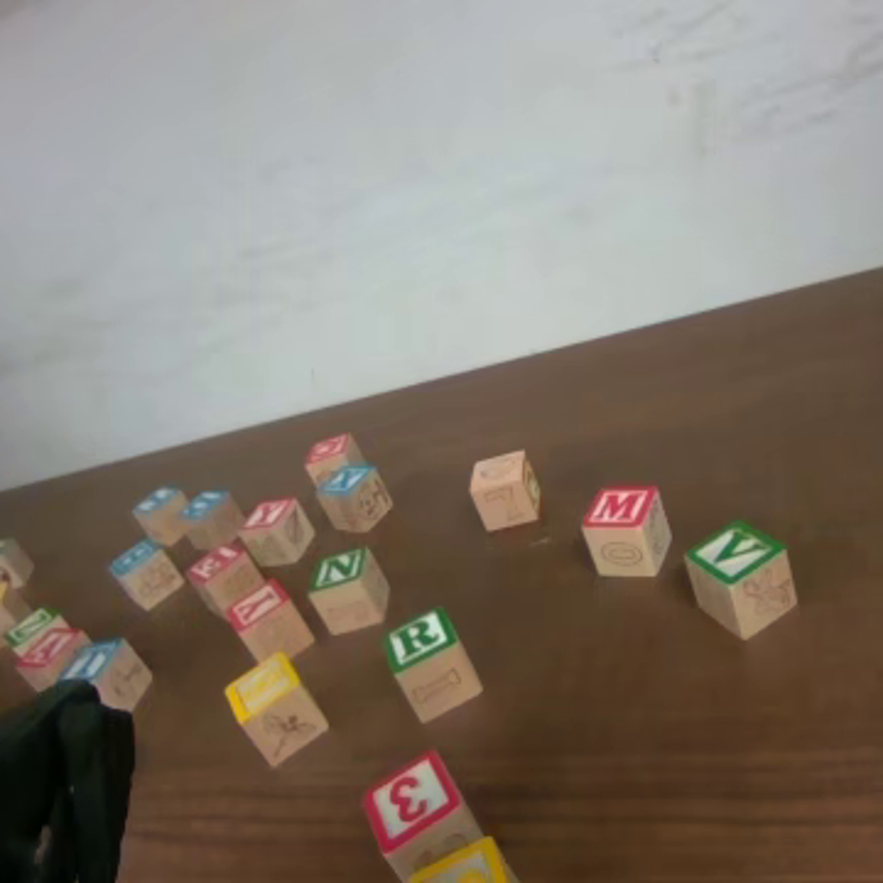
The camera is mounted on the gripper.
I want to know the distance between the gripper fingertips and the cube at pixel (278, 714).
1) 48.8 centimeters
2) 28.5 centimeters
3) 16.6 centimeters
2
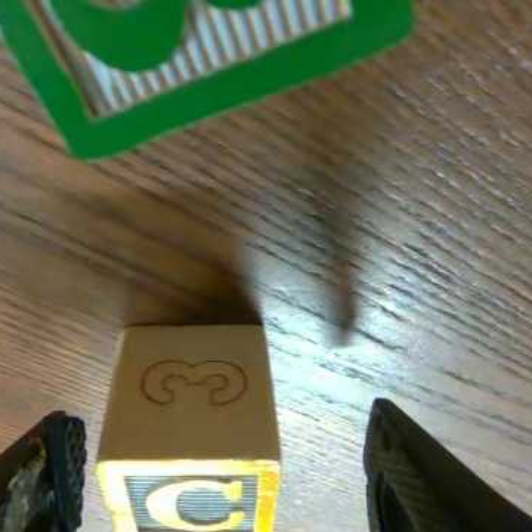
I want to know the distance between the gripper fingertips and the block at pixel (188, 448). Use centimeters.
2.2 centimeters
